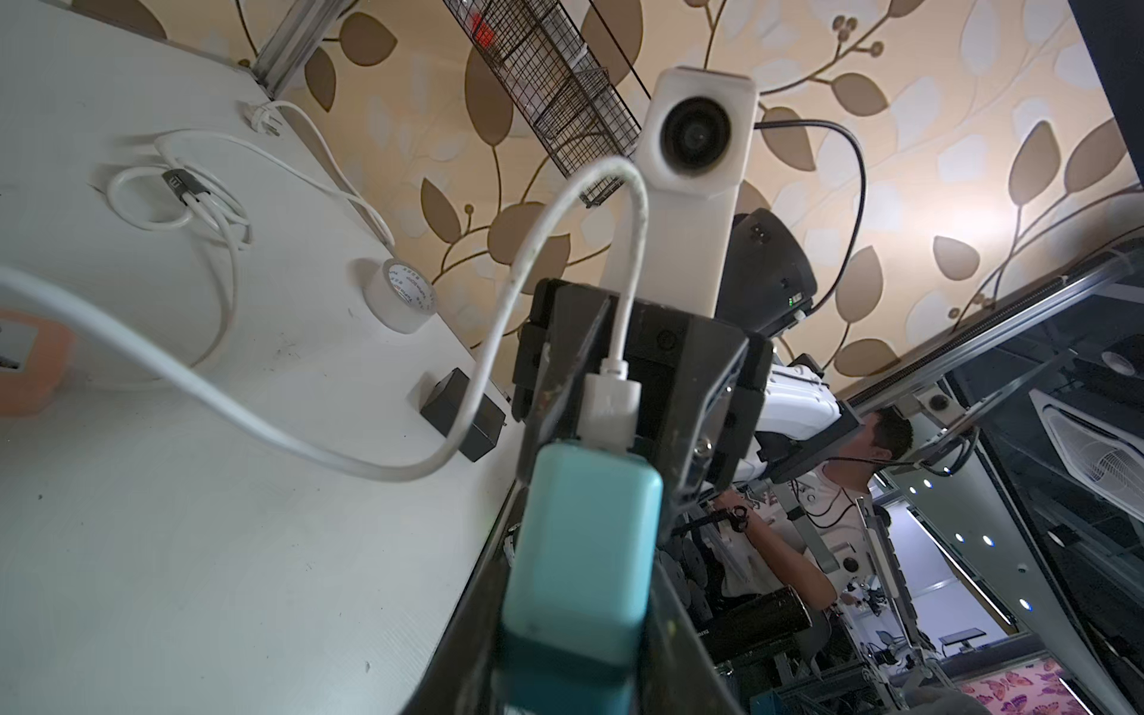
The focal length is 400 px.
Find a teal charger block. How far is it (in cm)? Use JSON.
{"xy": [574, 606], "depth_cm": 7.6}
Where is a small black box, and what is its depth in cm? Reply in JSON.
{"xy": [438, 410], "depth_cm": 51.7}
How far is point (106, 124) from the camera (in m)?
0.384
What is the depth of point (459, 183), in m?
0.690
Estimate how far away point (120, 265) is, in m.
0.328
